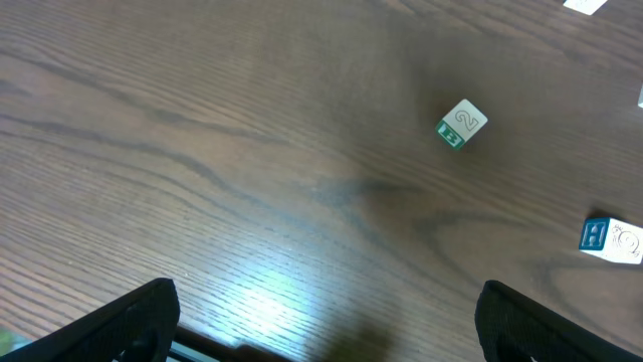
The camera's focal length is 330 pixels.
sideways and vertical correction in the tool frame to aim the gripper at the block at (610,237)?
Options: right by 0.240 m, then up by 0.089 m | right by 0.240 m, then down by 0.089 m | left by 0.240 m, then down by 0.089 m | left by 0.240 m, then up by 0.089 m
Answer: right by 0.240 m, then down by 0.089 m
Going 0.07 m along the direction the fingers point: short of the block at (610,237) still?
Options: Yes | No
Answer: Yes
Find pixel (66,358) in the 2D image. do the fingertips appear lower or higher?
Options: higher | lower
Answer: higher
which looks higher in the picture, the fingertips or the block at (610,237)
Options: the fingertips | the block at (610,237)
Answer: the block at (610,237)
